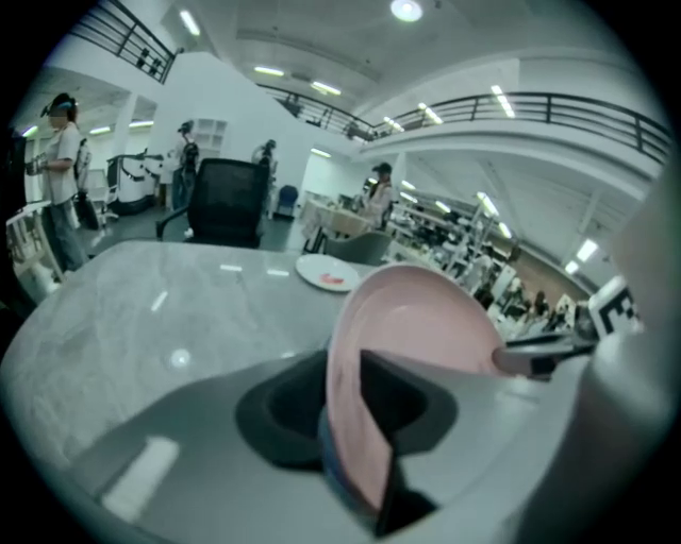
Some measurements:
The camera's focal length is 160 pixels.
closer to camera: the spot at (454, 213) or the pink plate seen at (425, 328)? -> pink plate seen at (425, 328)
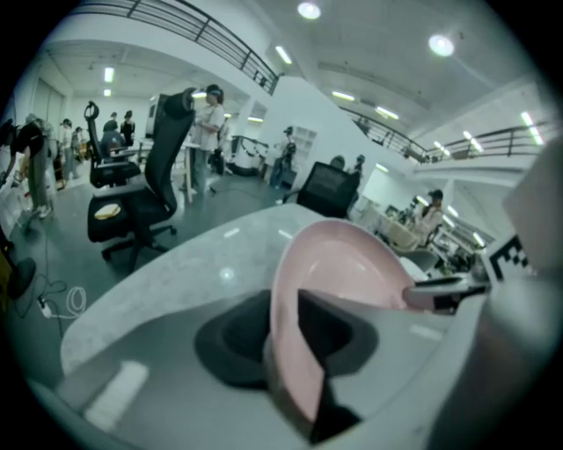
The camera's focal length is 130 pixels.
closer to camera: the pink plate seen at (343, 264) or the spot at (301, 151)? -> pink plate seen at (343, 264)
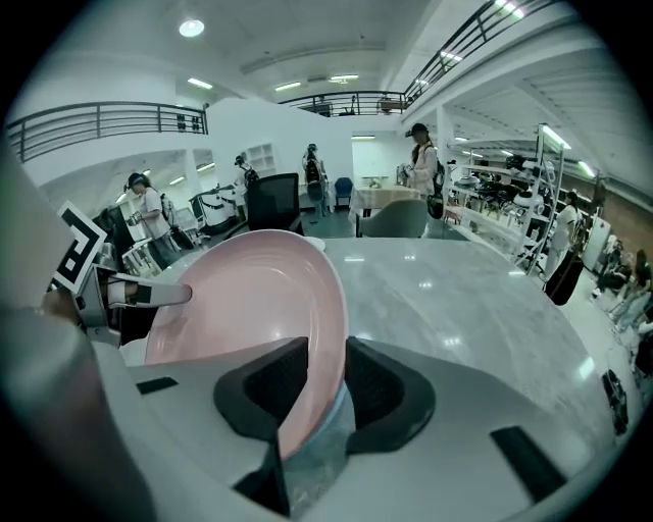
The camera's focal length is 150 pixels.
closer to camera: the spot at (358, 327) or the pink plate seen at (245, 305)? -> pink plate seen at (245, 305)
